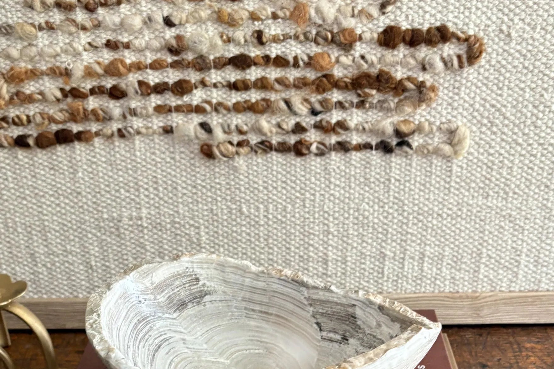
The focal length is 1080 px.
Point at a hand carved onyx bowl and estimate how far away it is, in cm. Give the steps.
Position in the image: (251, 349)
Edges: (86, 329), (411, 367)
Size in pixels = √((411 − 86)² + (367 − 329)²) = 327 px
Actual size ≈ 20.5 cm
Distance from the camera = focal length × actual size ÷ size in pixels = 1080 × 20.5 ÷ 327 = 67.7 cm
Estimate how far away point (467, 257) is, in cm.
81.0
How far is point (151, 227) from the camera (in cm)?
80.6
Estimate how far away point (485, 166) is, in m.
0.769
